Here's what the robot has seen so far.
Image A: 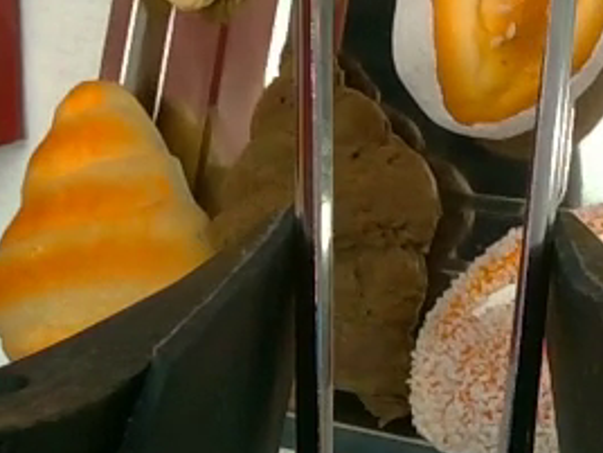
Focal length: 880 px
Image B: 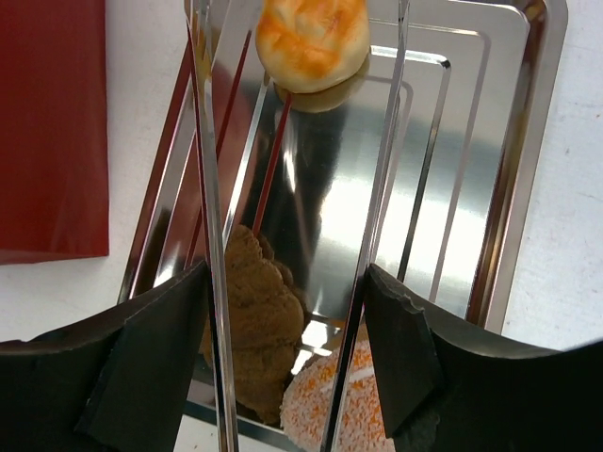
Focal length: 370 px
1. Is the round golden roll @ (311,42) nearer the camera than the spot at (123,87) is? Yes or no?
Yes
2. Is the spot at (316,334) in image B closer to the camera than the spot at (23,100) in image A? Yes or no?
Yes
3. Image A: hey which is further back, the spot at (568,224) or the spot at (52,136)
spot at (52,136)
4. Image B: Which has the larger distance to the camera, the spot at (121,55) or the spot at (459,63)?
spot at (121,55)
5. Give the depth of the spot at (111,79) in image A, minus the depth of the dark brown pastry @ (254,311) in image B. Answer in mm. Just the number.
127
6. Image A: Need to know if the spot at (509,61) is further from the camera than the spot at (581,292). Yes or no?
Yes
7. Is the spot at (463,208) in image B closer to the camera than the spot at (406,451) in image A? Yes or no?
Yes
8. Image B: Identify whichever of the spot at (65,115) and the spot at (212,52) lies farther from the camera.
spot at (212,52)
